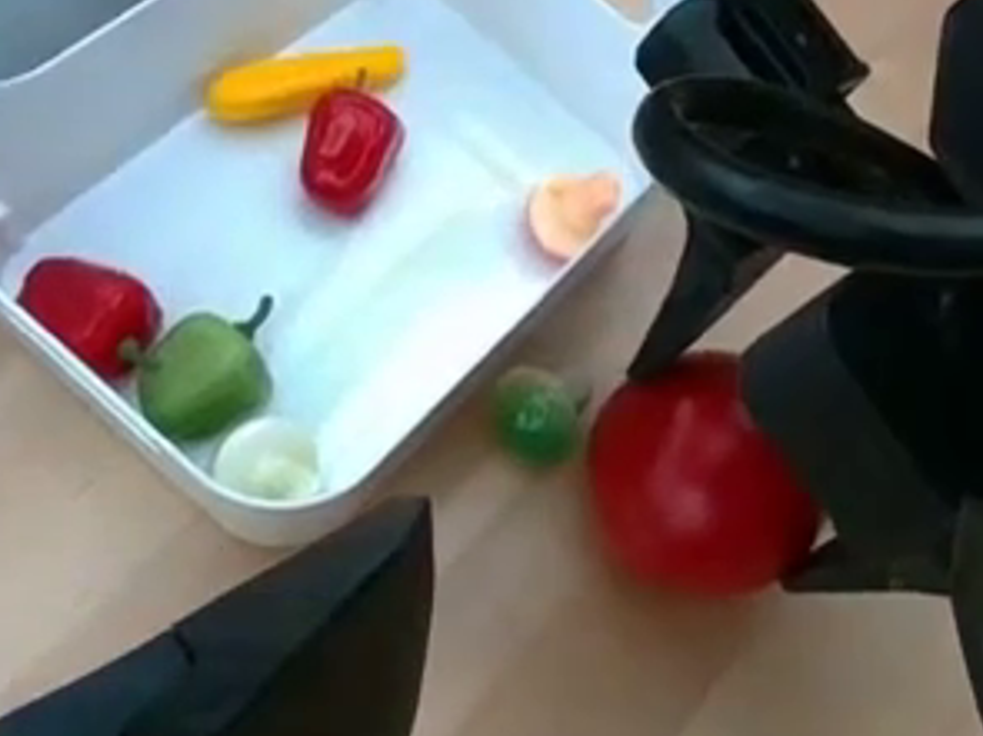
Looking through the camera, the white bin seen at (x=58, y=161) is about 30 cm away.
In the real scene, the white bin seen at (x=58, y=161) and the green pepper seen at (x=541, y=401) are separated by 15 cm, point to point.
